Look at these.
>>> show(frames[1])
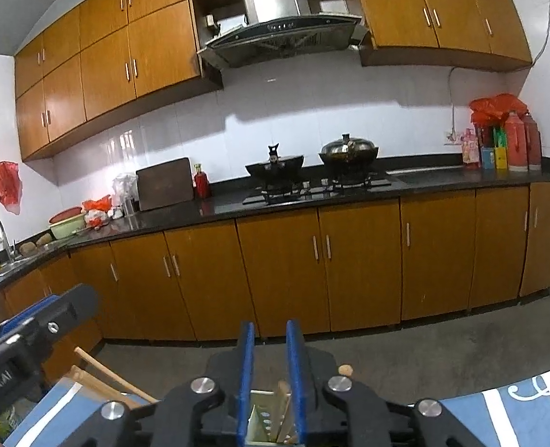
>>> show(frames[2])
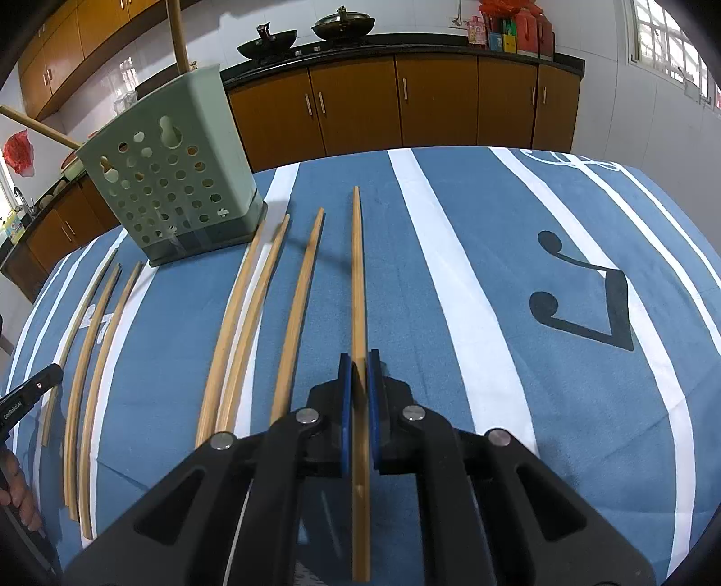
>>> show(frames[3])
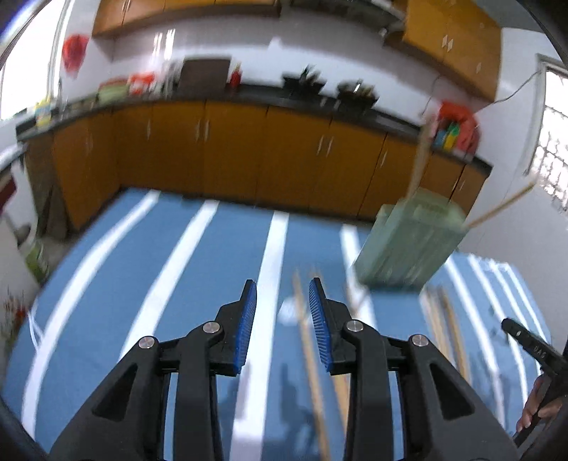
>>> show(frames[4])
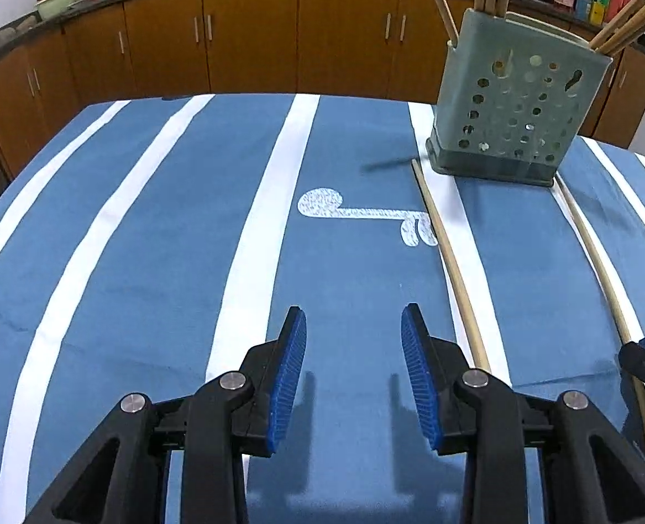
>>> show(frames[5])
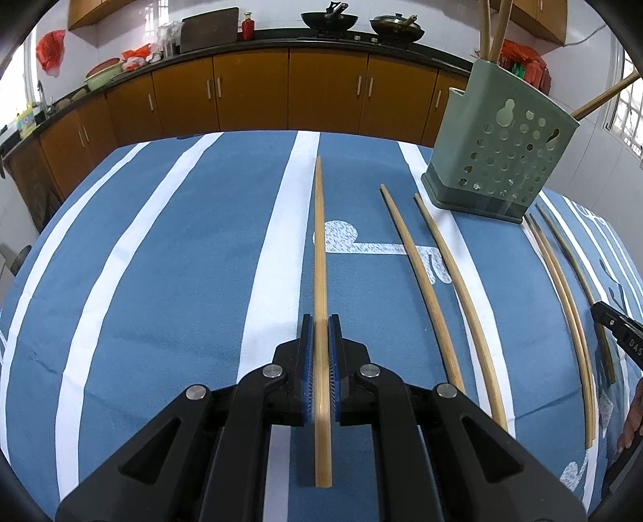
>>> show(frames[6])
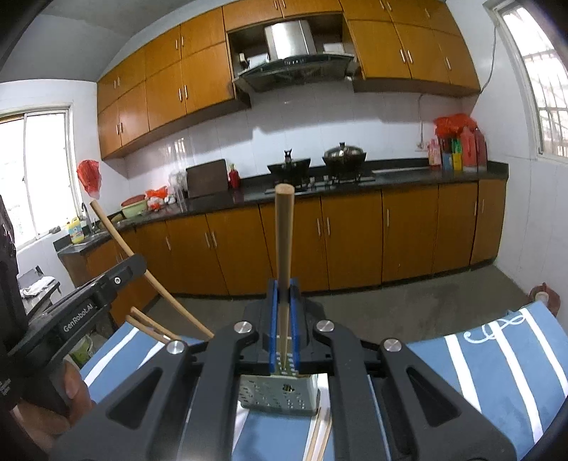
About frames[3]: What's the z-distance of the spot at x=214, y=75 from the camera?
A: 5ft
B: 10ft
A
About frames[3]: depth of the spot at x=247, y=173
5ft
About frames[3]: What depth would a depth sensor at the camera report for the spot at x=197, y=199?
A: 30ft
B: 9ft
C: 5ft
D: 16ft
C
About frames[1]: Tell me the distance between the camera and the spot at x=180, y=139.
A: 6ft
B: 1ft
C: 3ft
A
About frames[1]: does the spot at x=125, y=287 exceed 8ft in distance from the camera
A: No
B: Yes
A
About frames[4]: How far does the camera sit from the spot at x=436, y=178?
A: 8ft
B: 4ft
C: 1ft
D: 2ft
C
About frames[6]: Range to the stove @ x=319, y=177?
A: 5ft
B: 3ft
A
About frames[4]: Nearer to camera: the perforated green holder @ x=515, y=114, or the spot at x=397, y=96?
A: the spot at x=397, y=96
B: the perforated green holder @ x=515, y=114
B
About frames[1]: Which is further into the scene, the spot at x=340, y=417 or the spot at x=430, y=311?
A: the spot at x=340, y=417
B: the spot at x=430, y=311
B
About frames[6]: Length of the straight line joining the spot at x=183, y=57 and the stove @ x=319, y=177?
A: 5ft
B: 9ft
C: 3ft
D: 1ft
A
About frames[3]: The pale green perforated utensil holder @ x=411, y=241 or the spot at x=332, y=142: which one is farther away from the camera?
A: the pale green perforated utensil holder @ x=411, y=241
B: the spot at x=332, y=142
B
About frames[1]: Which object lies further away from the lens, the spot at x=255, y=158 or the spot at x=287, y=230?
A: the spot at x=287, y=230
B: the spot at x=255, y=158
B
